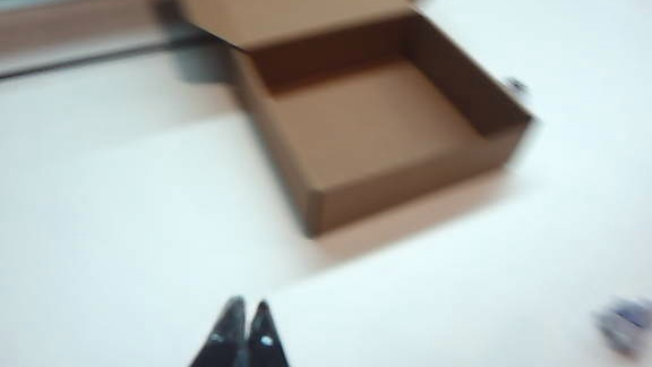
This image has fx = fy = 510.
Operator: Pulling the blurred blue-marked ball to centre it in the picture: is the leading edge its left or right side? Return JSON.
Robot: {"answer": "left"}
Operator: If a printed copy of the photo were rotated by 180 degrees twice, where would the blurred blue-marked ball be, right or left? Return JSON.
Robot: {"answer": "right"}
